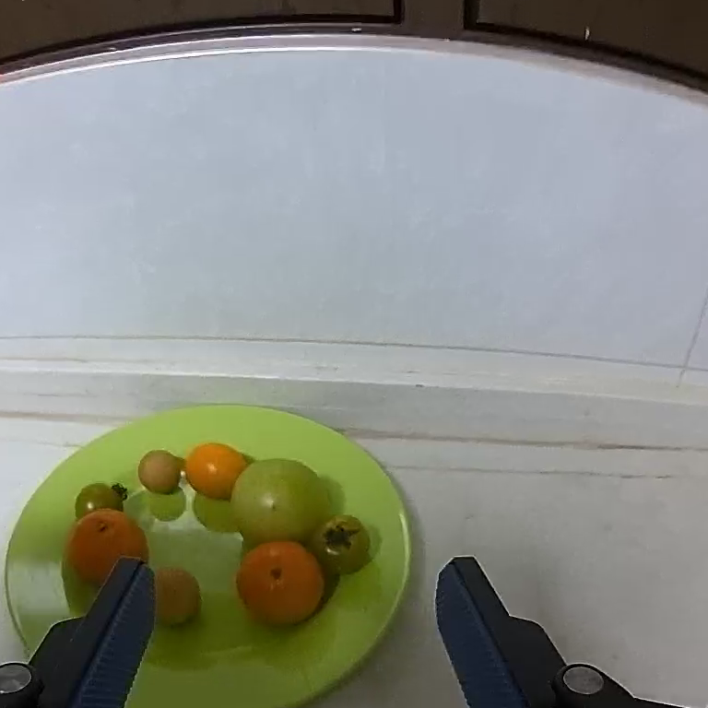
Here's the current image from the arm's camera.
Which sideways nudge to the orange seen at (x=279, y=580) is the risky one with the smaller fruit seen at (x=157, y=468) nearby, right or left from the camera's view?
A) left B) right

A

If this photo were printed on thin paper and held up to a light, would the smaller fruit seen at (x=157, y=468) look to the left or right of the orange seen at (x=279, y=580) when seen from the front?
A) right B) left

B

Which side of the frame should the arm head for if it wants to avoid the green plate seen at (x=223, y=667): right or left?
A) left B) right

B

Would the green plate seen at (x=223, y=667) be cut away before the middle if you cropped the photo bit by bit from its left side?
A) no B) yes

B

